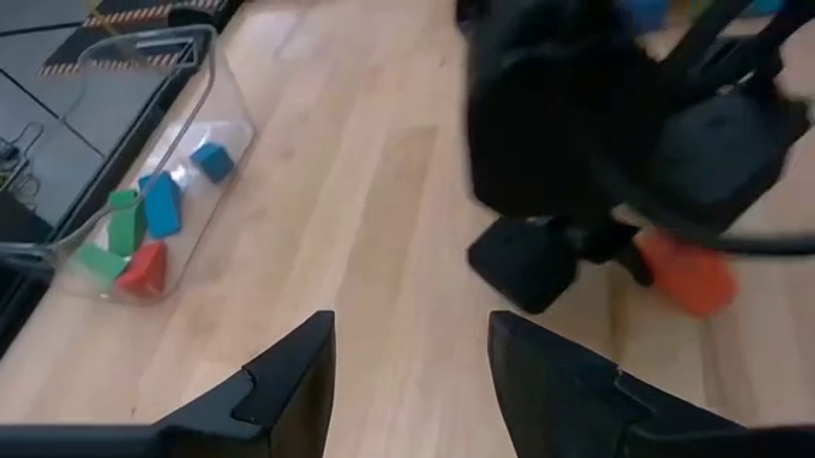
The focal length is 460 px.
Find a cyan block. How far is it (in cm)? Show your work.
Location: (163, 192)
Endpoints: (143, 208), (179, 202)
Apparent span = sqrt((179 - 143)**2 + (208 - 202)**2) = 36 px
Real span ~ 3.5 cm
Distance from the camera = focal length * real span / apparent span = 460 * 3.5 / 36 = 44.7 cm
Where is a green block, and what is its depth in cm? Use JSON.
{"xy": [126, 228], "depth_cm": 43.8}
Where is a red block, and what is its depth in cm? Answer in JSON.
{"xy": [141, 282], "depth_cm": 38.1}
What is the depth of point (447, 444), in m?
0.271
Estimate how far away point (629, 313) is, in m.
0.286
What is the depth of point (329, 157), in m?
0.442
